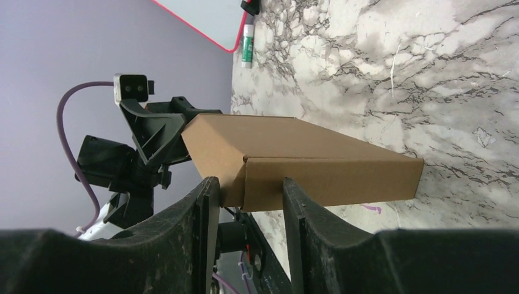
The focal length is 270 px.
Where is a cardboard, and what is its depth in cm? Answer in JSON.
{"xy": [251, 150], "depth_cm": 15.8}
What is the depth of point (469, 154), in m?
0.157
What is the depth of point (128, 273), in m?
0.050
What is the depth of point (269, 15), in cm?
44.6
